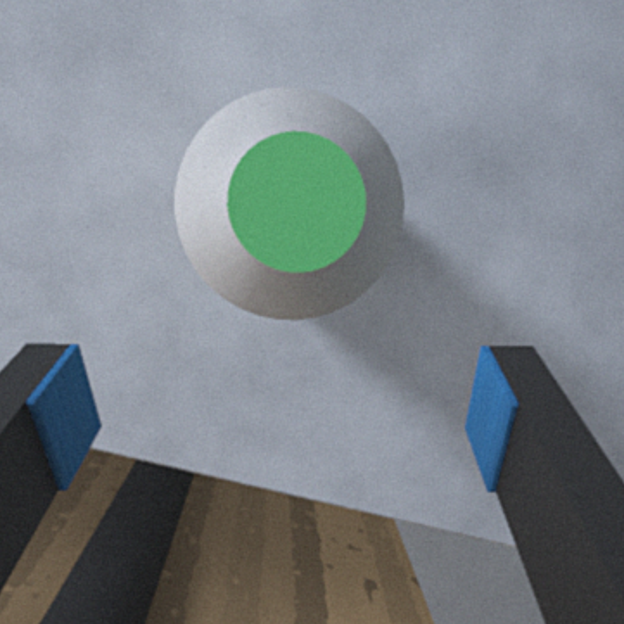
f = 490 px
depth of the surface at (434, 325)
0.264 m
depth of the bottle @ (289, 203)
0.104 m
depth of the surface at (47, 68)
0.227 m
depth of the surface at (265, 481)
0.274 m
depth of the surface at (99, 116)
0.233 m
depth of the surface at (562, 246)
0.260 m
